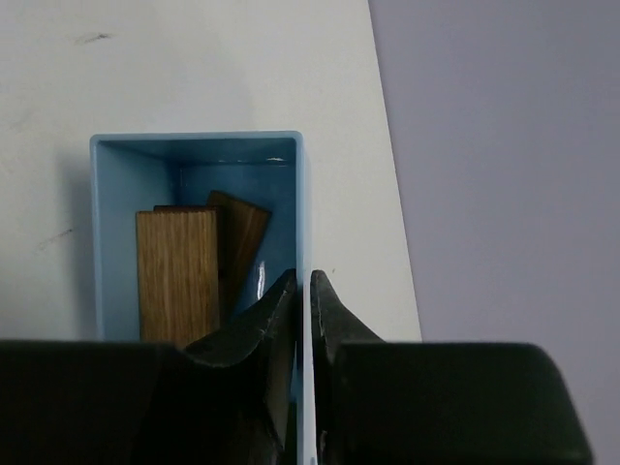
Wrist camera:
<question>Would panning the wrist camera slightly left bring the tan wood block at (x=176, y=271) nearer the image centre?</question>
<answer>yes</answer>
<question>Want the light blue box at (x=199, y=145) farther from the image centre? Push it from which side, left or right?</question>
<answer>right</answer>
